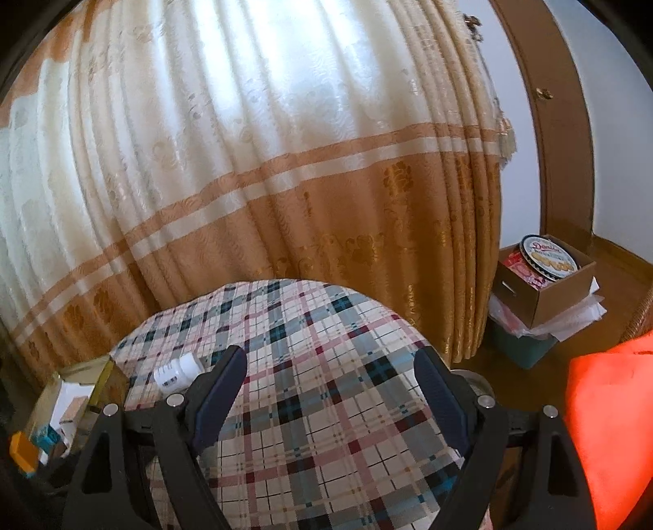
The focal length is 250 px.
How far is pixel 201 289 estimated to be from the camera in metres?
0.46

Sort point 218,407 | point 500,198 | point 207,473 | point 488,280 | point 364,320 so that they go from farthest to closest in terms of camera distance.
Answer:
point 488,280 > point 500,198 > point 364,320 > point 207,473 > point 218,407

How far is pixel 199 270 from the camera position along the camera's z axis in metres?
0.45

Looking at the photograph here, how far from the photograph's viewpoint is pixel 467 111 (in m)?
0.41

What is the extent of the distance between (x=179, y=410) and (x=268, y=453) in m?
0.13

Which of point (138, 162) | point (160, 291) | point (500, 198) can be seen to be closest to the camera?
point (138, 162)

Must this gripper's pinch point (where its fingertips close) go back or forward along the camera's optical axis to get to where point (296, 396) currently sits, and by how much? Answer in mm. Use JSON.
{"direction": "forward", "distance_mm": 68}

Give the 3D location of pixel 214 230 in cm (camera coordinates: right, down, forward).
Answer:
(-21.3, -9.3, 42.7)

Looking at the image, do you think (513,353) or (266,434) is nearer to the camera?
(266,434)

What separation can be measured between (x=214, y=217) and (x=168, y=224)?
0.10 metres

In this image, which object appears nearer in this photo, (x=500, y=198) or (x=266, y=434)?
(x=266, y=434)

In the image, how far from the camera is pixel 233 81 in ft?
1.14

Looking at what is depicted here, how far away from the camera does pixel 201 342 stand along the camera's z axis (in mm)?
311

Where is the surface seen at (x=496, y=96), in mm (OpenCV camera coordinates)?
(560, -619, 519)

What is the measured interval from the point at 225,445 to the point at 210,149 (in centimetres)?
41.3

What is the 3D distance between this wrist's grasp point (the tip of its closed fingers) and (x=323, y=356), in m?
0.11

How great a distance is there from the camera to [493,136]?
17.20 inches

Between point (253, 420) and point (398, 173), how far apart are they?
573 millimetres

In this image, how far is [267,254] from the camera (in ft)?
1.49

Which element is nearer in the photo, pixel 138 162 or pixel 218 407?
pixel 218 407

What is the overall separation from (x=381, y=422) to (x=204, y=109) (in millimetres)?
484

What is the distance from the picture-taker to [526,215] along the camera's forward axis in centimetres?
77.6

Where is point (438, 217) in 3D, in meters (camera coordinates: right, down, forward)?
(0.246, -0.144, 0.517)

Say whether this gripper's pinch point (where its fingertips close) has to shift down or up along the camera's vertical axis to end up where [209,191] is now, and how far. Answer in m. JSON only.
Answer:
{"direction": "up", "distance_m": 0.193}

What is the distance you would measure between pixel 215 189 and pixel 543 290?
816 millimetres

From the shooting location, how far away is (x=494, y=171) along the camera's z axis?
1.576ft

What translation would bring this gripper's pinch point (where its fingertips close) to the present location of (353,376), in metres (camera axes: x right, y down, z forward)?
(0.019, 0.043, 0.067)
